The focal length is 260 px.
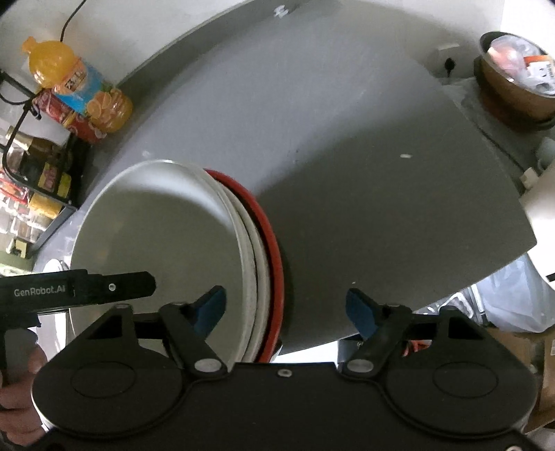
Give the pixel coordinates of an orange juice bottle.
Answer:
(76, 87)

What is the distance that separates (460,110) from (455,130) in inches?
1.16

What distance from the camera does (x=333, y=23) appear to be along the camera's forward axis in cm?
29.9

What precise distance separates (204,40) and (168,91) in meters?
0.12

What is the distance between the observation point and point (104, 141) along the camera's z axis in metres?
0.41

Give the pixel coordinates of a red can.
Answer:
(69, 121)

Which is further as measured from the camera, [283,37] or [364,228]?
[283,37]

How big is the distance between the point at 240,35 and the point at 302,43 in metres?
0.15

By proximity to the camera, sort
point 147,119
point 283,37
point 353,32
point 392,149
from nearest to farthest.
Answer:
point 392,149
point 353,32
point 283,37
point 147,119

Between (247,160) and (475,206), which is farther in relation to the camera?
(247,160)

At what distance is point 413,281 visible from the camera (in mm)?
170

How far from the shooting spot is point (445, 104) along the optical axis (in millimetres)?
200

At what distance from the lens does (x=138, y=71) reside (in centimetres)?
37.0

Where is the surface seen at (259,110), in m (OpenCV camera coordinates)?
(-0.029, -0.138, 0.274)

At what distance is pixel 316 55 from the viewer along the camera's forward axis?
27.8 cm

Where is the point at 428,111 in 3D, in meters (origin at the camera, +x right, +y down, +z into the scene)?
(0.141, -0.116, 0.205)

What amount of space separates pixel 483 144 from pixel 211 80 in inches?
14.38

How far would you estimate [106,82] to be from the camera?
0.34 m

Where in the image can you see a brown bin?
[513,73]

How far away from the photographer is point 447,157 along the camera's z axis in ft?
0.61
